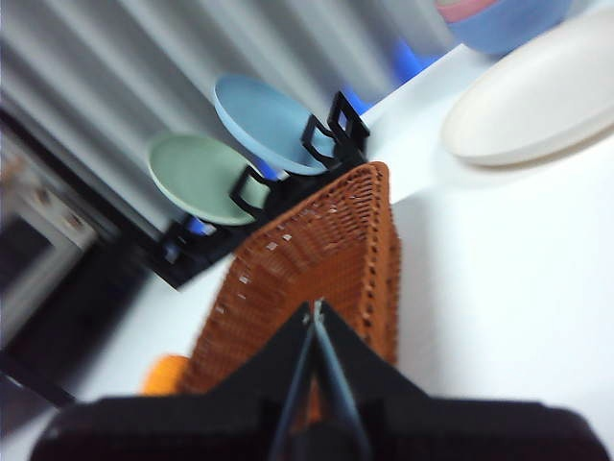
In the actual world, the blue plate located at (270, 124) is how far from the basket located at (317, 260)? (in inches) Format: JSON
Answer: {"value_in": 11.1}
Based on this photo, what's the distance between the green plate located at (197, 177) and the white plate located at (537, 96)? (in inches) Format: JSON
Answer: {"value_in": 19.2}
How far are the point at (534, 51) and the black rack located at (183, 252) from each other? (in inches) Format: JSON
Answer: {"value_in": 22.4}
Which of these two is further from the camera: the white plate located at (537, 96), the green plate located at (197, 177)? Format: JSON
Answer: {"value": "green plate"}
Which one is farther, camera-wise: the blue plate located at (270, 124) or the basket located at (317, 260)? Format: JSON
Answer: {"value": "blue plate"}
